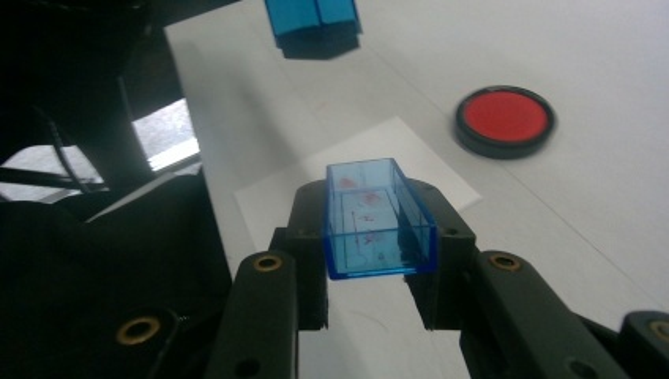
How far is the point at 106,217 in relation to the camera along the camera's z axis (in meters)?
0.281

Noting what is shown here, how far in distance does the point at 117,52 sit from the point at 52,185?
1.042m

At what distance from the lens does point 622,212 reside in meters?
0.204

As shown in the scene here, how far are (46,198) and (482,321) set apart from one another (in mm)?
1473

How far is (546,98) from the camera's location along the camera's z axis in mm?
272

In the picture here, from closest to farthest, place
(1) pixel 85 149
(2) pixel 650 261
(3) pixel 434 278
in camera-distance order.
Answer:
(3) pixel 434 278, (2) pixel 650 261, (1) pixel 85 149

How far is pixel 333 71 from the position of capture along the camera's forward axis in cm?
34.5

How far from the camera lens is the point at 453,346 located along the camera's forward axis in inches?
6.94

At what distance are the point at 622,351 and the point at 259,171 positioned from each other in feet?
0.822

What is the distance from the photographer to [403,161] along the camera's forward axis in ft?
0.843

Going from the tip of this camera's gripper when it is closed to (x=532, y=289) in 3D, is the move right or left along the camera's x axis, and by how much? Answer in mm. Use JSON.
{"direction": "right", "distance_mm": 27}

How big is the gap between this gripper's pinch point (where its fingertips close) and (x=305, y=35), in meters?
0.096

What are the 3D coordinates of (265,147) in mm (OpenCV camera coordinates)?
(-58, -35, 295)

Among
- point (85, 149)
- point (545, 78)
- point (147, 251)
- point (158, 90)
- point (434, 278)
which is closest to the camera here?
point (434, 278)

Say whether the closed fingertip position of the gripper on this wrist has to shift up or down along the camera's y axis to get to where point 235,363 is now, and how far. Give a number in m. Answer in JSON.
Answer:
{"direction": "down", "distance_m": 0.018}

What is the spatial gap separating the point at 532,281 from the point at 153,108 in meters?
1.393

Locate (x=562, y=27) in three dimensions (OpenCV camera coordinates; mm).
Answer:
(218, -154, 324)

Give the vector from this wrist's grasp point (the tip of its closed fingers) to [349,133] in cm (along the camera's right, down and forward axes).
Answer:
(0.4, -5.3, 17.5)

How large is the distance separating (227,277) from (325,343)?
0.266 ft

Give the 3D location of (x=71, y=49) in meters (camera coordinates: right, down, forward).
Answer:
(-0.238, -0.127, 0.309)

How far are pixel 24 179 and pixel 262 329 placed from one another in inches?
54.84

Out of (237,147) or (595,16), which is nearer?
(237,147)

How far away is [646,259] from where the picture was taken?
0.609 feet

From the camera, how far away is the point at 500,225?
213 mm

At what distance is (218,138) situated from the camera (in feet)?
1.029

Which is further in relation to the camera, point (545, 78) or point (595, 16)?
point (595, 16)

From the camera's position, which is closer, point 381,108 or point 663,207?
point 663,207
